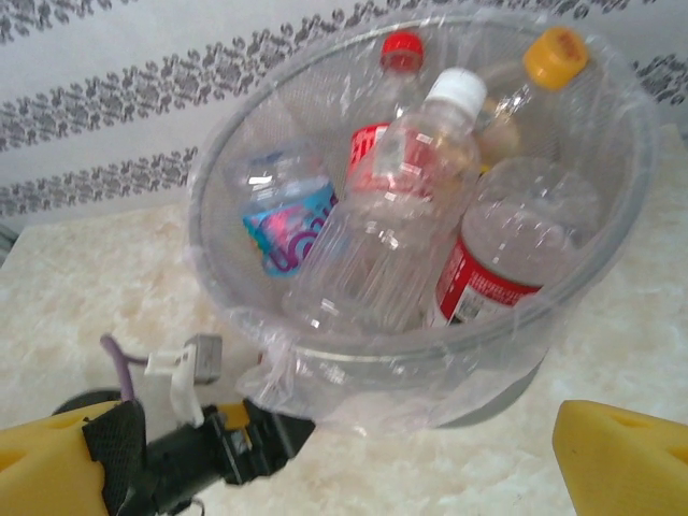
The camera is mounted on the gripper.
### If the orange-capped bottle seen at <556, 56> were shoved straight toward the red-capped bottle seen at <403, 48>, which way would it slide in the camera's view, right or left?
Left.

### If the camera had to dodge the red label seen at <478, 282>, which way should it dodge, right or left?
Left.

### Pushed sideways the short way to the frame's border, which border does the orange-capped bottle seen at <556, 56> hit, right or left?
Right.

